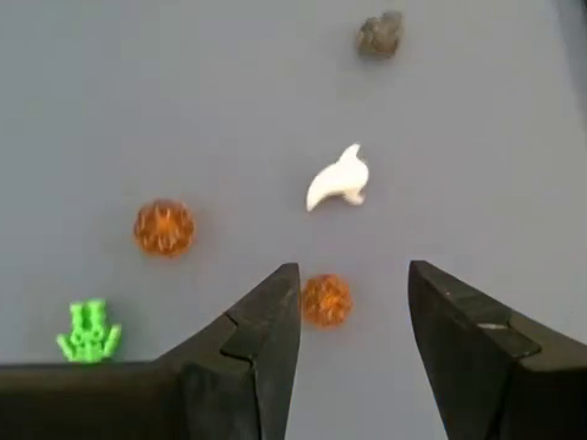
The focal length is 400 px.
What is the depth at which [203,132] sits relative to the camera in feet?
0.587

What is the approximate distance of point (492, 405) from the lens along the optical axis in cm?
6.4

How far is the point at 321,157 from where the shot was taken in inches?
7.45

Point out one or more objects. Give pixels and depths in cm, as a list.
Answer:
- white ghost (338, 182): 17.9 cm
- orange pumpkin (325, 300): 16.8 cm

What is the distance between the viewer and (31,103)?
0.166 meters

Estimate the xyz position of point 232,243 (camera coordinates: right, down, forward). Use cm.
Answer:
(-2.6, 1.0, 17.4)

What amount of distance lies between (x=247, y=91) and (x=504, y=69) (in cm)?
14.9

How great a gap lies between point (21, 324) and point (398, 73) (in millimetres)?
202

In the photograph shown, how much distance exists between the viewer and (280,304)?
0.078 m

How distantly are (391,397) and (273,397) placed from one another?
0.412ft

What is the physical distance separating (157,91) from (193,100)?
0.016m

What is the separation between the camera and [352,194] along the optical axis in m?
0.184

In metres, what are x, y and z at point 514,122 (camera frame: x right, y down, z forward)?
(0.124, -0.055, 0.217)

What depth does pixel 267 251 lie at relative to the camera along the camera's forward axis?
17.7cm

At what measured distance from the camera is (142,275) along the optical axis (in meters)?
0.165

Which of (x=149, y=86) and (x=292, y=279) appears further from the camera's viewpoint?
(x=149, y=86)

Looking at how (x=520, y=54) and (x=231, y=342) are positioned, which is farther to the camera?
(x=520, y=54)

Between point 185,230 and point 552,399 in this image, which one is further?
point 185,230
